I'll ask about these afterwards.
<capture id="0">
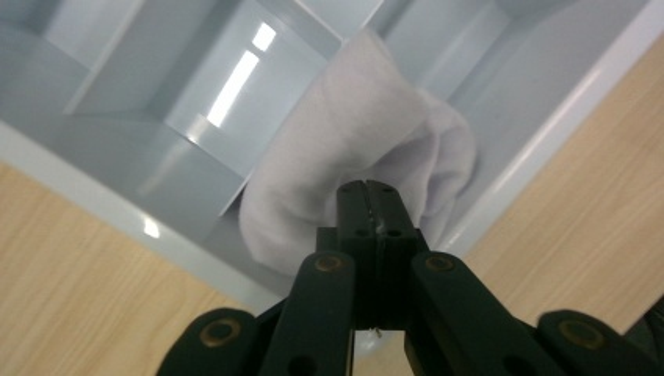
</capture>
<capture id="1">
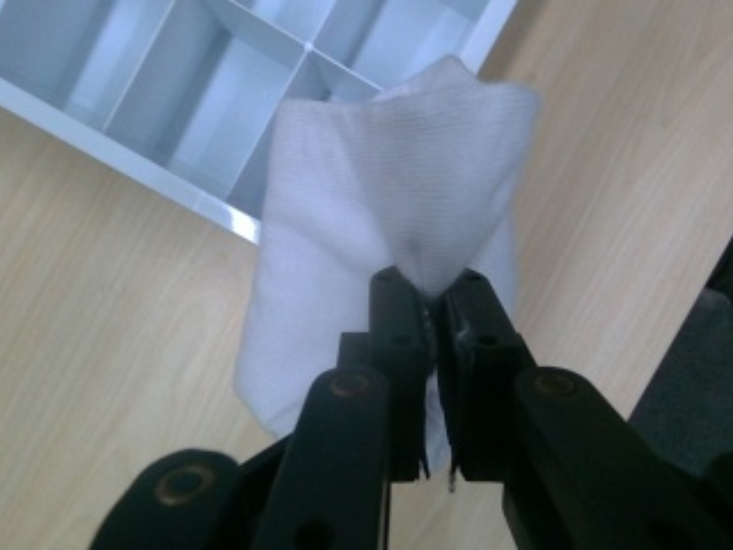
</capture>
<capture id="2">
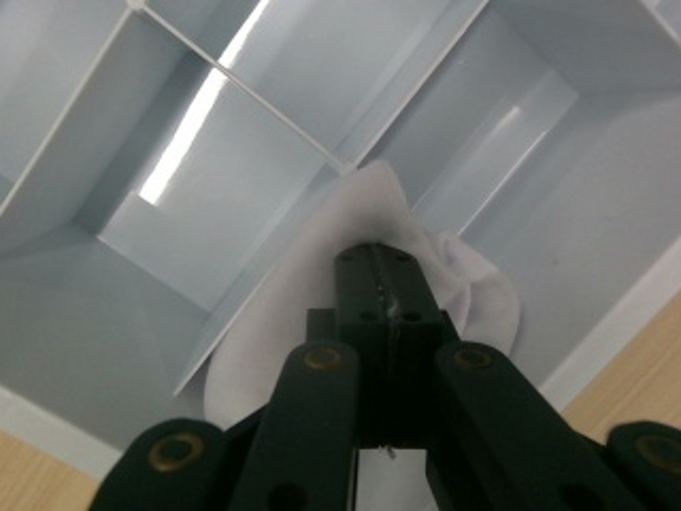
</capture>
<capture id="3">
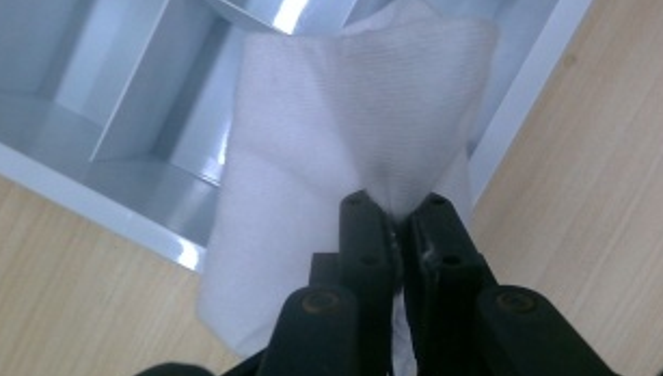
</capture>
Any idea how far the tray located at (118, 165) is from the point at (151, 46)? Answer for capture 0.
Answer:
2.0 inches
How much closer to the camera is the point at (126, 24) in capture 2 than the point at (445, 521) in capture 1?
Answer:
7.5 inches
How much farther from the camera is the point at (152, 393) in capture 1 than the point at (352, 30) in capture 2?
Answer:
5.0 inches
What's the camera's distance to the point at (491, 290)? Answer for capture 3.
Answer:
2.8 inches
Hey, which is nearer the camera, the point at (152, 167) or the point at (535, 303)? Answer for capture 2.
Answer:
the point at (535, 303)
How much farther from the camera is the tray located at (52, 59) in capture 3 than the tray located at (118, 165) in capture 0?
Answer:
4.6 inches
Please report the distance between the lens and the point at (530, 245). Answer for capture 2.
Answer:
5.3 inches
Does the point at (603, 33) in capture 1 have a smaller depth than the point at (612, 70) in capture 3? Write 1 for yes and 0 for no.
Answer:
0
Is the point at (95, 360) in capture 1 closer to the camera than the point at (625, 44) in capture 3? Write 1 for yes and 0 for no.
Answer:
0
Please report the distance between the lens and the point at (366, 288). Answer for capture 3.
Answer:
3.1 inches
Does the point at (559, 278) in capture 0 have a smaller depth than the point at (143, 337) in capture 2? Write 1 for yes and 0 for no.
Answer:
0
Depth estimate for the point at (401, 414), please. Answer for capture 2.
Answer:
3.1 inches
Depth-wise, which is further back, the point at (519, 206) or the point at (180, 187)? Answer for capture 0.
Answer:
the point at (519, 206)
